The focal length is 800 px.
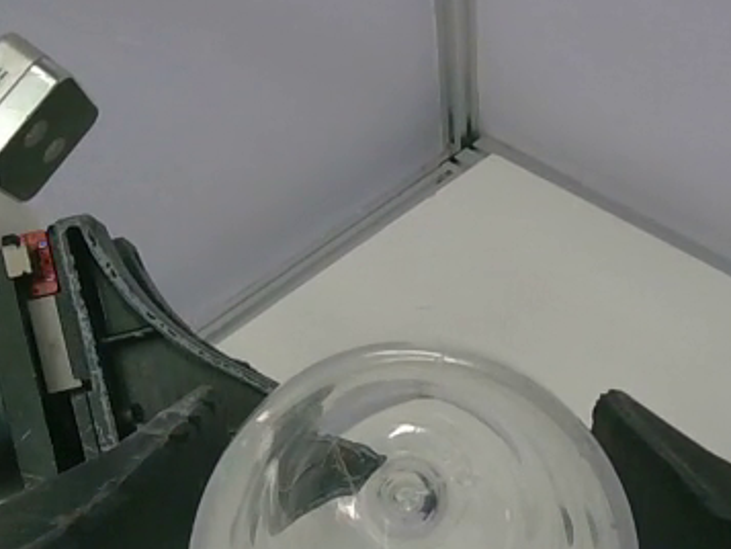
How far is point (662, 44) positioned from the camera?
65.2 centimetres

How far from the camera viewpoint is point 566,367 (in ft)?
2.08

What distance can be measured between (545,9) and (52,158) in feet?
1.92

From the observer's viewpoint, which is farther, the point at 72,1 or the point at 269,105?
the point at 269,105

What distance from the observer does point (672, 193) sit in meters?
0.72

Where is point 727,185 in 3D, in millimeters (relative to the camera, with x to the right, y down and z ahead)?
(315, -77, 674)

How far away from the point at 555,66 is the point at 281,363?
0.38 m

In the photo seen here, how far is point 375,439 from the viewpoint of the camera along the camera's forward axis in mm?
116

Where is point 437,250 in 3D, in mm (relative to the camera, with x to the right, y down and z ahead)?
(68, -21, 749)

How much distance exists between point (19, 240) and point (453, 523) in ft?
0.58

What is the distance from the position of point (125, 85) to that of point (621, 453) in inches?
22.30

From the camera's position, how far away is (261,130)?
0.73 meters

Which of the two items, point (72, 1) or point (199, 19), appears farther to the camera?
point (199, 19)

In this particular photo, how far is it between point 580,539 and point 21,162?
194 millimetres

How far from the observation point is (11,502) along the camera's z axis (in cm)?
9.3

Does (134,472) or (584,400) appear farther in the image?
(584,400)

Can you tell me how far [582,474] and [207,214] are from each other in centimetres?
65.1

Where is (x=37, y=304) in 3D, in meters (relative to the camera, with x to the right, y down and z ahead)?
(-0.096, 0.009, 0.240)

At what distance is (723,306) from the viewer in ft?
2.17

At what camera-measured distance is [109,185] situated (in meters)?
0.65

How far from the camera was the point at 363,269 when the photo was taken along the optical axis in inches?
29.22

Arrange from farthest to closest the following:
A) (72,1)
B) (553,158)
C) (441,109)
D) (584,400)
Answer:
(441,109), (553,158), (584,400), (72,1)

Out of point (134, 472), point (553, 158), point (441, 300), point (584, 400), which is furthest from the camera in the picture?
point (553, 158)
